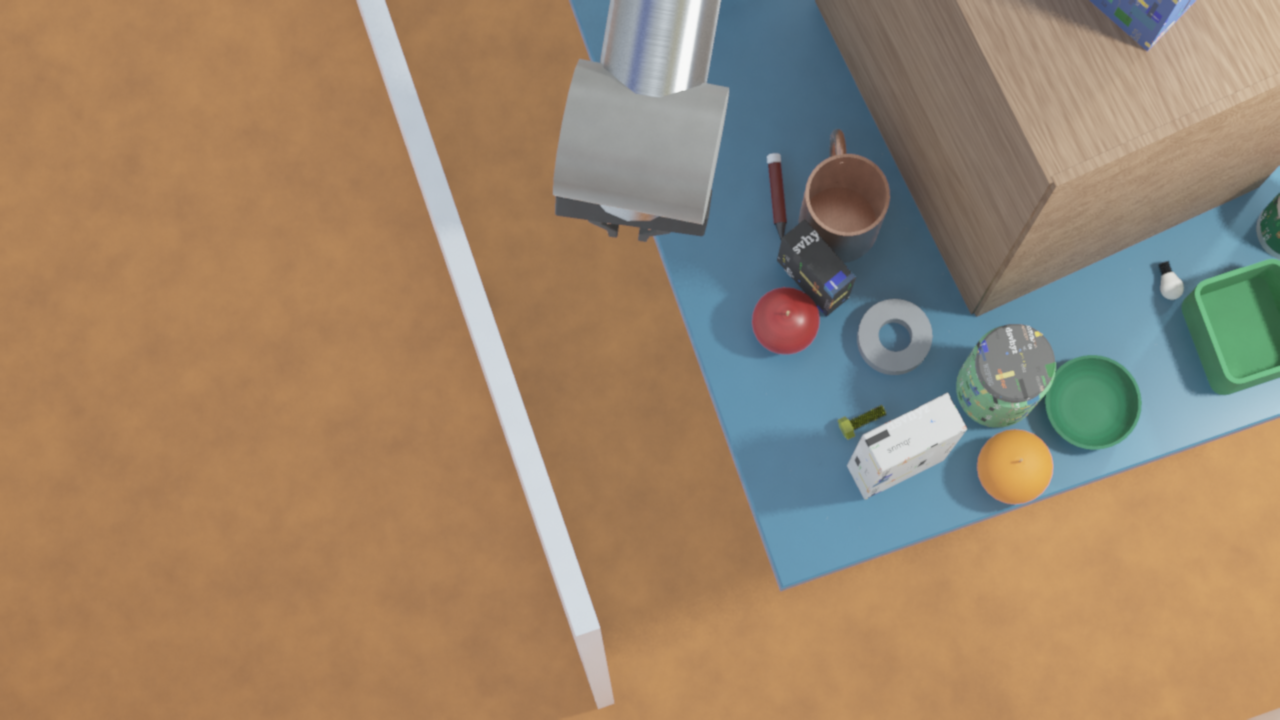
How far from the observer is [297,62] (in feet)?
10.470

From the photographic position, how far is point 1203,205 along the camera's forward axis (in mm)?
2428

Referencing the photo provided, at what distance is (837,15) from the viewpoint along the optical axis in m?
2.446

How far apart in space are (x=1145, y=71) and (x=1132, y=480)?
1170 mm

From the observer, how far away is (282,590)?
10.066 feet

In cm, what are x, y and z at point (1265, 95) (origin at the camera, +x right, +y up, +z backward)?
(48.5, 20.5, -201.2)

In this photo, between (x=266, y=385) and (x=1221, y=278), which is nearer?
(x=1221, y=278)

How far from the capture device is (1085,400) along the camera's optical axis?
2437 millimetres

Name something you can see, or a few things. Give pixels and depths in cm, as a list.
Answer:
- jar [1005,375]: 230.8 cm
- bowl [1093,402]: 243.7 cm

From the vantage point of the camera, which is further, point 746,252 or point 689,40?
point 746,252

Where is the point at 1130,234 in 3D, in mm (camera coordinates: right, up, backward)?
(453, 116, -2394)

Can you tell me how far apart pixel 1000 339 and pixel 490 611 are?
953mm

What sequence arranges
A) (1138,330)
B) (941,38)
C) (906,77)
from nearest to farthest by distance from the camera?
(941,38) < (906,77) < (1138,330)

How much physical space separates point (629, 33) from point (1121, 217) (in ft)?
1.801

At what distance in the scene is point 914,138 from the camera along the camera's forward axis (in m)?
2.360

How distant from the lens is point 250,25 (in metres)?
3.200

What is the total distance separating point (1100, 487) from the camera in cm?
309.0

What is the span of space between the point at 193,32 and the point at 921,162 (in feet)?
3.855
